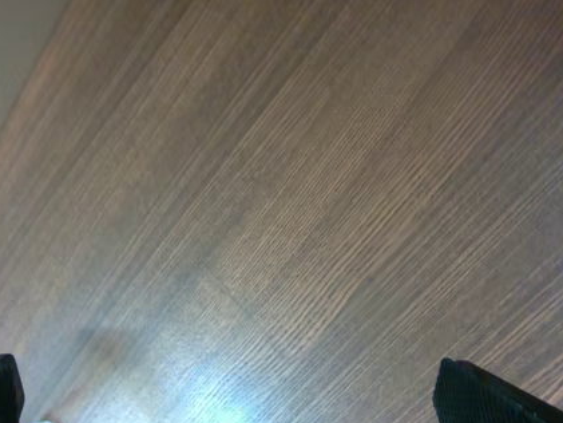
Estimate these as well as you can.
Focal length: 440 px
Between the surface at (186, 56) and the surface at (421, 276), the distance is 256 millimetres.
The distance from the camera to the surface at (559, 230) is 271 millimetres.
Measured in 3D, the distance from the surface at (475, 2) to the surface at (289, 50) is 127 millimetres.
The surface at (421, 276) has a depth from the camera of 293 millimetres.
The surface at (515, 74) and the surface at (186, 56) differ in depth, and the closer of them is the surface at (515, 74).
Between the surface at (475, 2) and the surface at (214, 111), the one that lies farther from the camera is the surface at (214, 111).
